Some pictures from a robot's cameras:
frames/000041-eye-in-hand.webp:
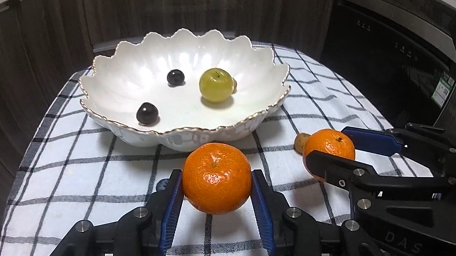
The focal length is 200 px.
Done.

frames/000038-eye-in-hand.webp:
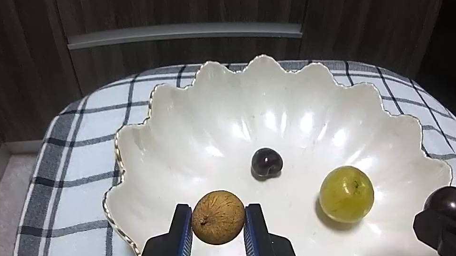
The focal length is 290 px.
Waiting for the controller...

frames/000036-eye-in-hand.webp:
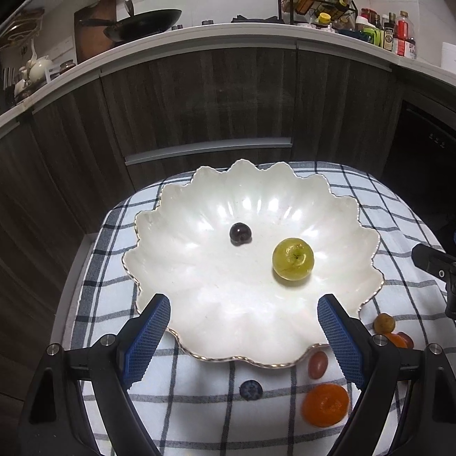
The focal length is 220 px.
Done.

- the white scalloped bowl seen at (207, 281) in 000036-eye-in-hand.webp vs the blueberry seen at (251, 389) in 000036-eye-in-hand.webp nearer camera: the blueberry
